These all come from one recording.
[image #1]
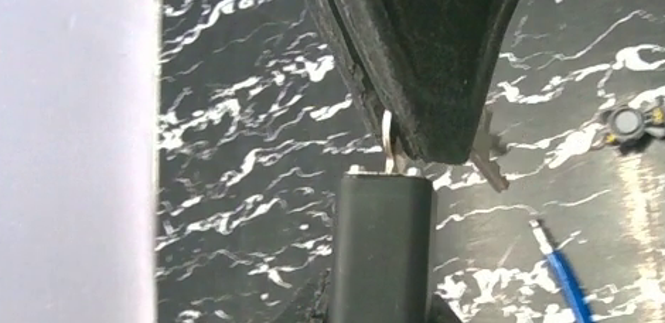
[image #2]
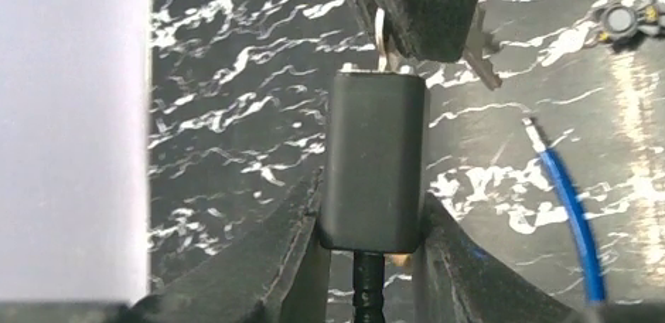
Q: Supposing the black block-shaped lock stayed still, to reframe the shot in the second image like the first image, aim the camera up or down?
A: up
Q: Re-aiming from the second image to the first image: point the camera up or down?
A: up
